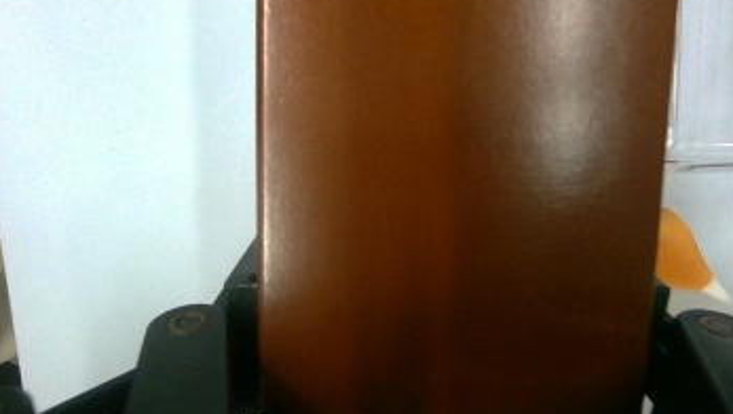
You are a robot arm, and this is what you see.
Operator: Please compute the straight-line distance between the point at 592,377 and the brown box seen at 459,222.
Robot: About 3.2 centimetres.
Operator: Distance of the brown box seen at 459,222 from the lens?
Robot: About 6.8 centimetres.
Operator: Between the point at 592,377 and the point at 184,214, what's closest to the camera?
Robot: The point at 592,377.
